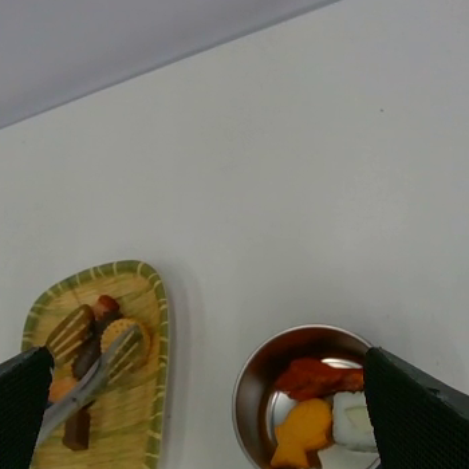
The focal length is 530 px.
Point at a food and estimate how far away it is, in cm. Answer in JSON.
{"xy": [303, 432], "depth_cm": 39.7}
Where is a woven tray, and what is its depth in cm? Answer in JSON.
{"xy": [127, 410], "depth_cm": 47.3}
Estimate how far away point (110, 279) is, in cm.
53.1
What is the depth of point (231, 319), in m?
0.489
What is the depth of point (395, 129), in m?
0.501
